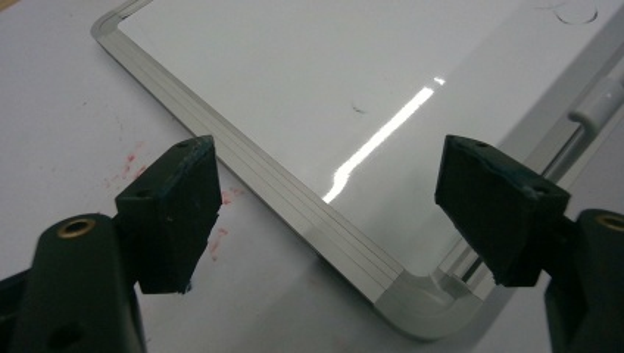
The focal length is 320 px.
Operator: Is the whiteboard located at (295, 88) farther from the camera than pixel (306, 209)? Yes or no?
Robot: Yes.
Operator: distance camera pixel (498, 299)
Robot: 11.2cm.
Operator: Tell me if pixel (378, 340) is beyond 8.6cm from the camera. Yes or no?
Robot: Yes.
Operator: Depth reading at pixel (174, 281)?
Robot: 7.9cm.
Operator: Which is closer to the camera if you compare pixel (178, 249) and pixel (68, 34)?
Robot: Pixel (178, 249).
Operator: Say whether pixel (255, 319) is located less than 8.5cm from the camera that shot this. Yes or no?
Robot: No.
